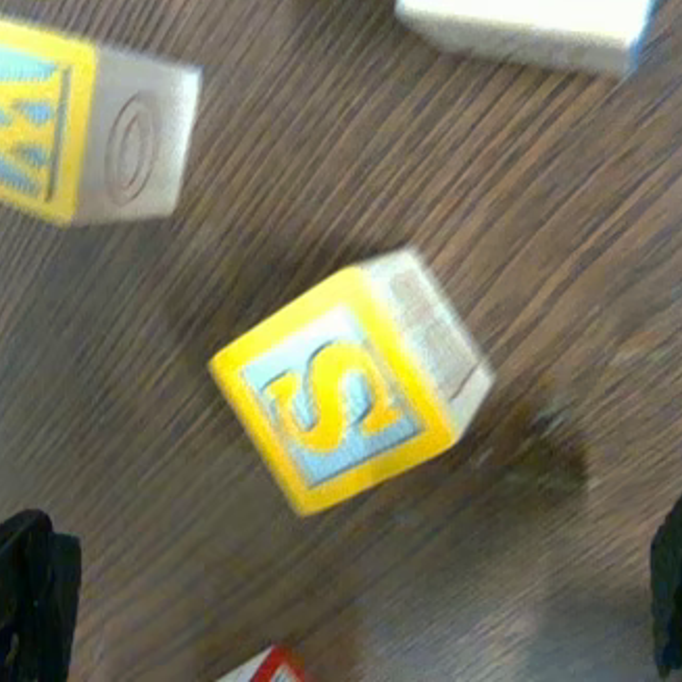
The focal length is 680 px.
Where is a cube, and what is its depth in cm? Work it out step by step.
Position in the image: (353, 378)
Endpoints: (305, 294), (410, 467)
Span in the image = √((410 − 305)² + (467 − 294)²) = 202 px
True span ≈ 3.0 cm
Distance = focal length × true span ÷ span in the image = 680 × 3.0 ÷ 202 = 10.1 cm
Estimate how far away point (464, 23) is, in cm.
8.8
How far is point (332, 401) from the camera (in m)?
0.10
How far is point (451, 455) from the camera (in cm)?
13.1
